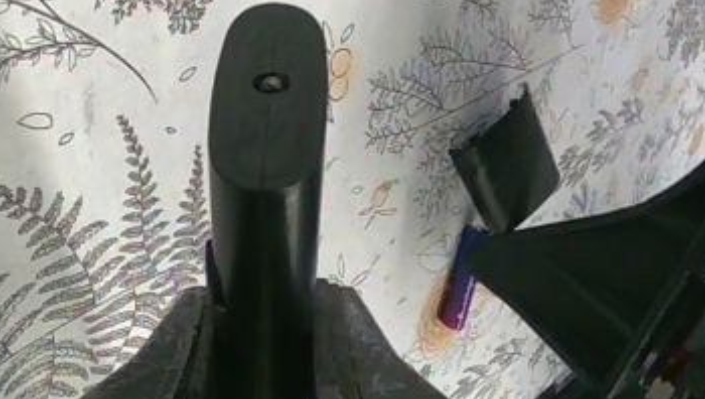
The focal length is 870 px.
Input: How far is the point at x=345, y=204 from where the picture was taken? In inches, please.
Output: That's 11.4 in.
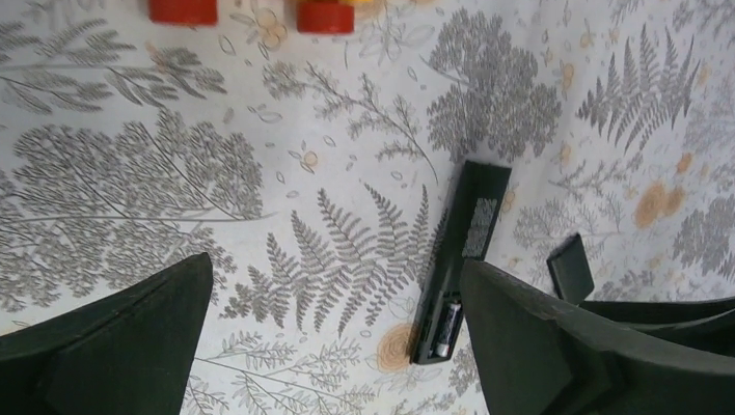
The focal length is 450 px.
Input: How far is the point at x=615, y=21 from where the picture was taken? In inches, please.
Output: That's 13.1 in.
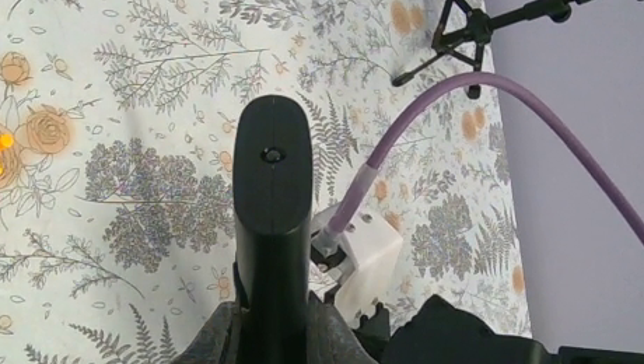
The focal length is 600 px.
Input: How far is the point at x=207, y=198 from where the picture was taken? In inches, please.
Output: That's 17.6 in.
